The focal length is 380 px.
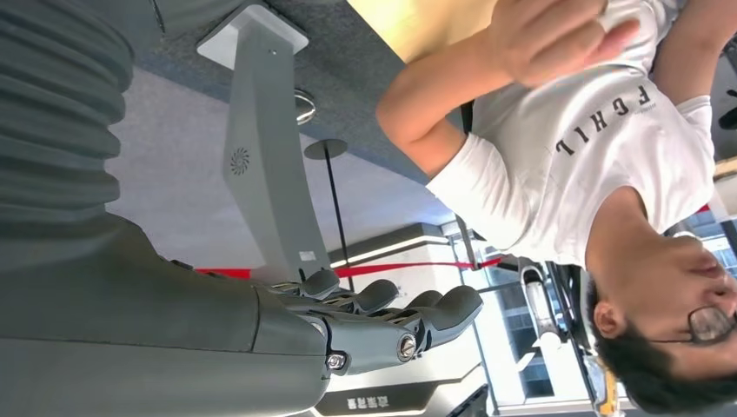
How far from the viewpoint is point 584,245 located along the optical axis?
628 mm

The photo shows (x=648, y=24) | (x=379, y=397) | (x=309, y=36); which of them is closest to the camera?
(x=648, y=24)

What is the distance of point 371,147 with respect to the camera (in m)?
2.601

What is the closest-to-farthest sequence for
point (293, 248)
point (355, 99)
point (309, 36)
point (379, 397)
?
point (293, 248)
point (309, 36)
point (355, 99)
point (379, 397)

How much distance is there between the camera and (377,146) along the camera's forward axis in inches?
102.46

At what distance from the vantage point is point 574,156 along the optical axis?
64.6 cm

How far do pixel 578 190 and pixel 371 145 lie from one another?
201.8 centimetres

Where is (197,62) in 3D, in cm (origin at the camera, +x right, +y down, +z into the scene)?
(-66.5, -58.7, 145.3)

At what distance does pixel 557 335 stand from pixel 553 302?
0.459 feet

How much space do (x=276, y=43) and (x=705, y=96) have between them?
1.226 meters

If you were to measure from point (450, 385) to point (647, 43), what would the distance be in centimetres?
495.0

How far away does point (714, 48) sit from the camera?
2.197 feet

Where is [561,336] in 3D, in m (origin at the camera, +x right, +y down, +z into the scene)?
(0.838, 0.535, 1.606)

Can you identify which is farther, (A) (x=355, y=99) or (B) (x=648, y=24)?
(A) (x=355, y=99)

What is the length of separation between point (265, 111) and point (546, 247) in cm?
94.3

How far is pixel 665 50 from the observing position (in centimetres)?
69.2

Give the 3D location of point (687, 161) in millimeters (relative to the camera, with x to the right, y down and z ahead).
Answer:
(556, -90, 645)

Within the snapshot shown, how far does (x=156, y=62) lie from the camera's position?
1.410 meters

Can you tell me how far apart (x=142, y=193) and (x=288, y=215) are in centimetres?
192.4

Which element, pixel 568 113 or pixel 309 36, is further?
pixel 309 36

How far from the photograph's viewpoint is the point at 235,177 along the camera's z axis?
47.53 inches

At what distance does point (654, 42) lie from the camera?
2.147 feet

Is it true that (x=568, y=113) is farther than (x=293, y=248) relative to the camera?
No
